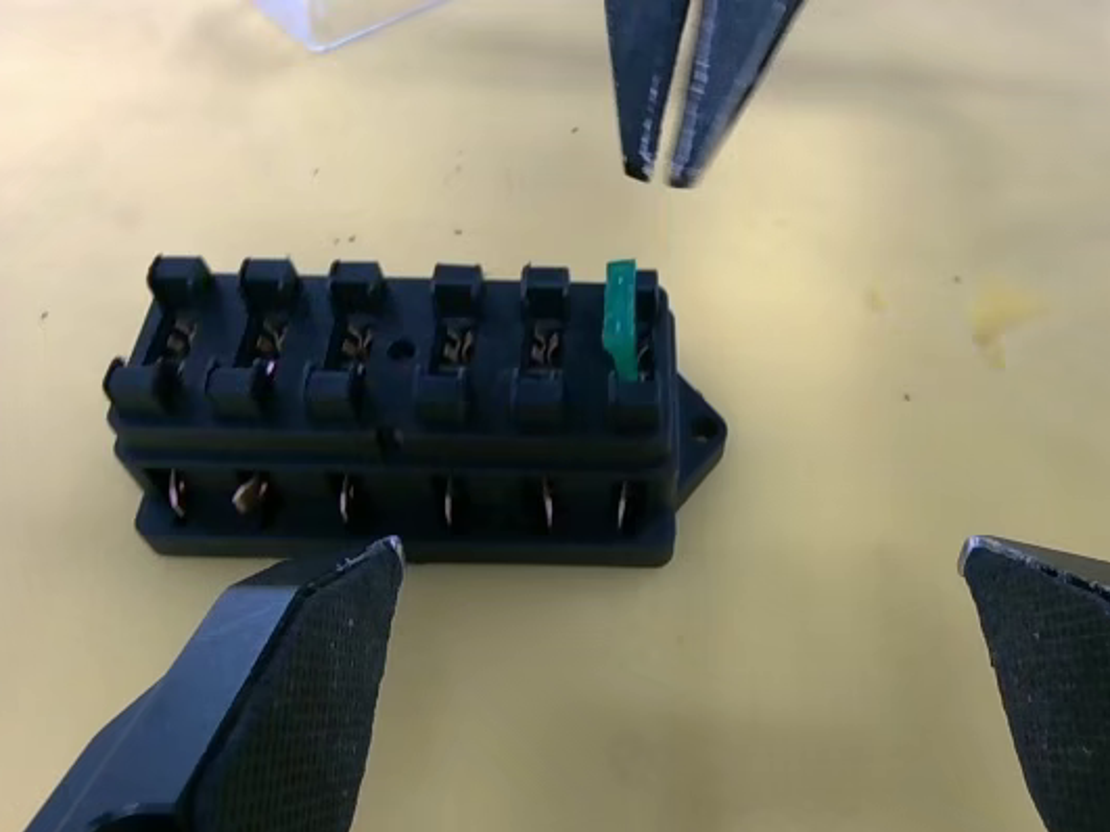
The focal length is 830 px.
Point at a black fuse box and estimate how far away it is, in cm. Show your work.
Location: (452, 412)
Edge pixels: (111, 404), (721, 420)
Apparent span = sqrt((721 - 111)^2 + (420 - 404)^2) = 610 px
Actual span: about 9.9 cm
Depth = focal length * actual span / apparent span = 830 * 9.9 / 610 = 13.5 cm
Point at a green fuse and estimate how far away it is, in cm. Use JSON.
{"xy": [619, 281], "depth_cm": 13.3}
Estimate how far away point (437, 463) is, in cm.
12.9
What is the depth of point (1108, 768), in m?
0.073
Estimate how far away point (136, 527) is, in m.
0.139
